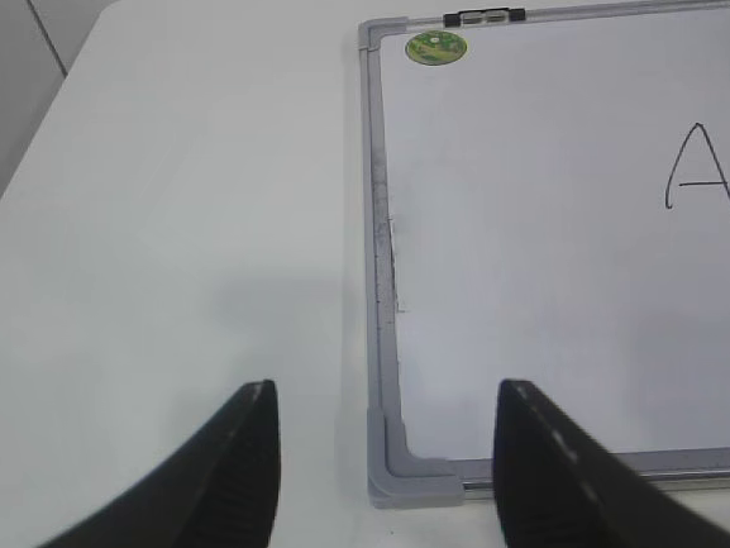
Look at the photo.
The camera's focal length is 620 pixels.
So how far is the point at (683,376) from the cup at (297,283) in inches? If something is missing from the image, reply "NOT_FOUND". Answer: NOT_FOUND
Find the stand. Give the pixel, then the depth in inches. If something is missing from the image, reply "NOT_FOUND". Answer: NOT_FOUND
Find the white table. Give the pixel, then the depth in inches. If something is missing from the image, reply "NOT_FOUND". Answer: (186,233), 17.7 in
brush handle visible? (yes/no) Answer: no
